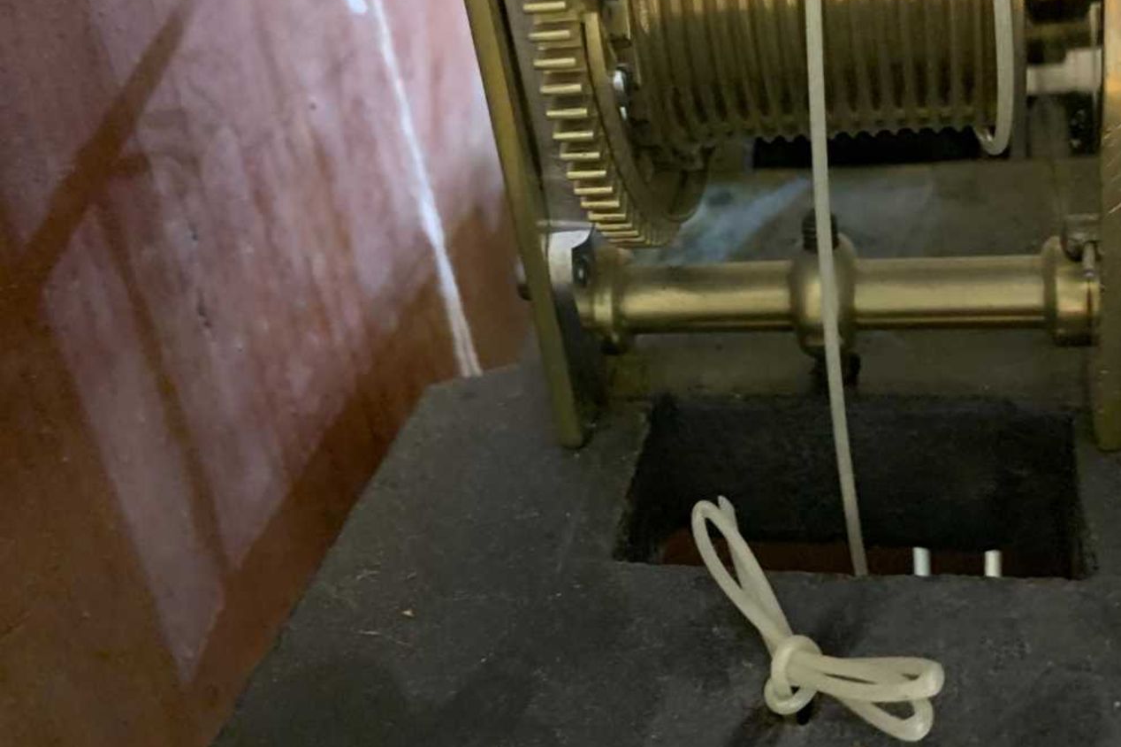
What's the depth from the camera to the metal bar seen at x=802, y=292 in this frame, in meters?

~0.218 m.

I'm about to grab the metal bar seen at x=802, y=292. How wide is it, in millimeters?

~10 mm.

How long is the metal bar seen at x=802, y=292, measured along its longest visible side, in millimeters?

~58 mm.

